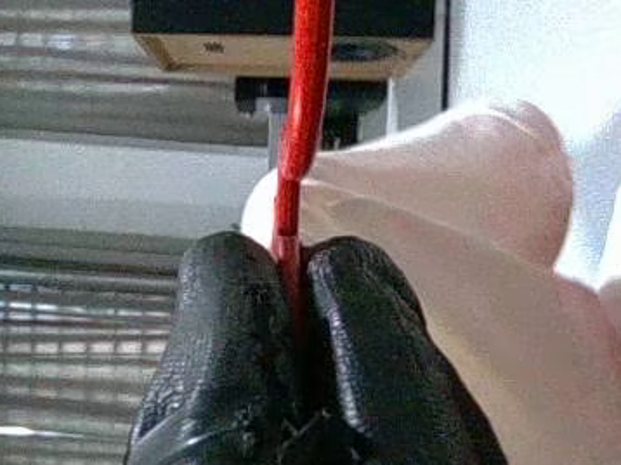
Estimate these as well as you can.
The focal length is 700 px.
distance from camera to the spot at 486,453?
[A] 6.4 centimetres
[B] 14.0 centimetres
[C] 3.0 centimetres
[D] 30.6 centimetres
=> A
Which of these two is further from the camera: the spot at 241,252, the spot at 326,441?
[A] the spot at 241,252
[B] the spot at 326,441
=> A
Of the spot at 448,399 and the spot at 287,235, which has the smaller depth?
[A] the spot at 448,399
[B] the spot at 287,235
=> A
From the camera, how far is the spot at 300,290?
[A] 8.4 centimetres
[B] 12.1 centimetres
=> A
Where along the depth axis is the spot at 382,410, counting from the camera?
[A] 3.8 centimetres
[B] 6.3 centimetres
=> B
